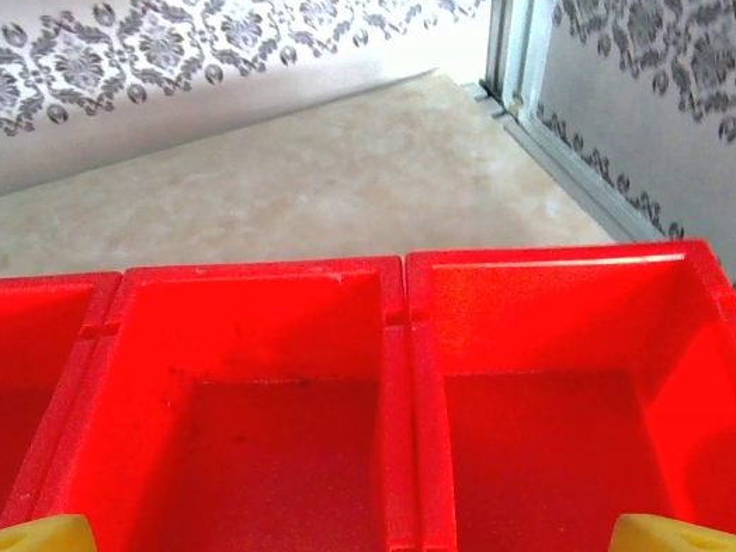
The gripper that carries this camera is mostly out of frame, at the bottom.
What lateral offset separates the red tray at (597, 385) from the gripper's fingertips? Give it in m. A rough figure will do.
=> 0.12 m right
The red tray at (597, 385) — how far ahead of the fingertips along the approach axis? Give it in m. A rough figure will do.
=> 0.16 m
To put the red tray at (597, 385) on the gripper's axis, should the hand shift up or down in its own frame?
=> down
